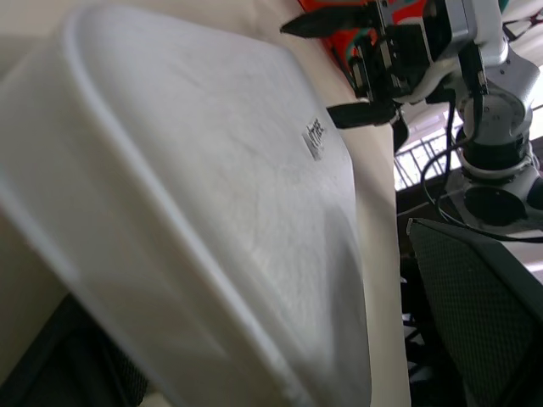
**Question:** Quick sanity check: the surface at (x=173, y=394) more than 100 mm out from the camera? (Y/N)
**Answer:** N

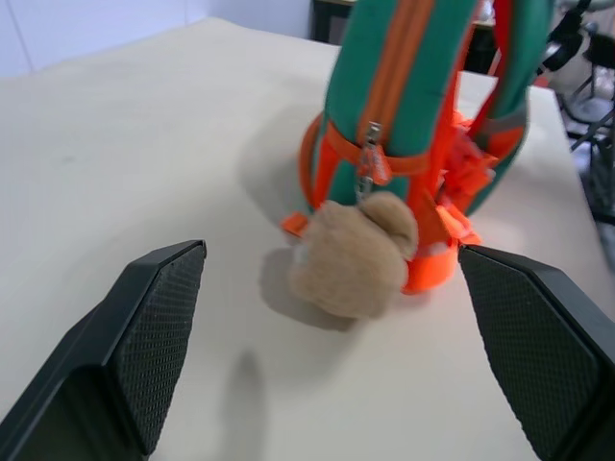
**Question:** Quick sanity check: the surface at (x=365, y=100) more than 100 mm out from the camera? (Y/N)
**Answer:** Y

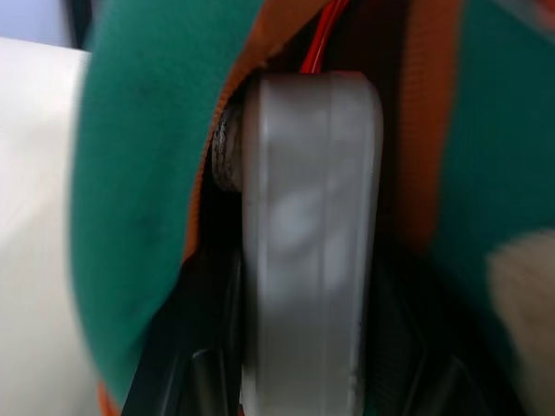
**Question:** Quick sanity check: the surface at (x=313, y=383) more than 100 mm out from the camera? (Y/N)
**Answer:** N

